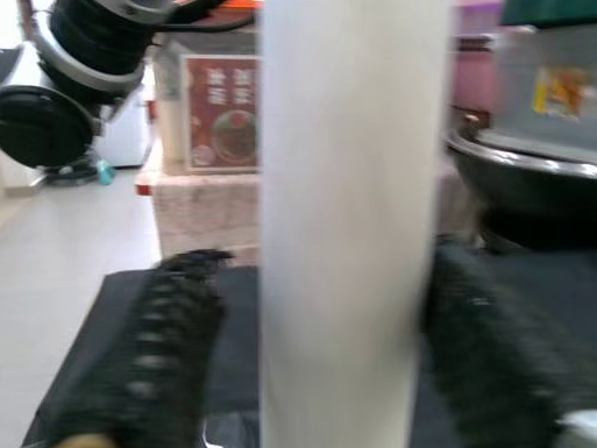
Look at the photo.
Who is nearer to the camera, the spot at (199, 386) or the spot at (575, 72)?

The spot at (199, 386)

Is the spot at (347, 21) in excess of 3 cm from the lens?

Yes

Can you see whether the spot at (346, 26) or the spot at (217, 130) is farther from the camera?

The spot at (217, 130)

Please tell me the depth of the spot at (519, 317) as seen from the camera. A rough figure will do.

7 cm

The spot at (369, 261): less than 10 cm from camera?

Yes

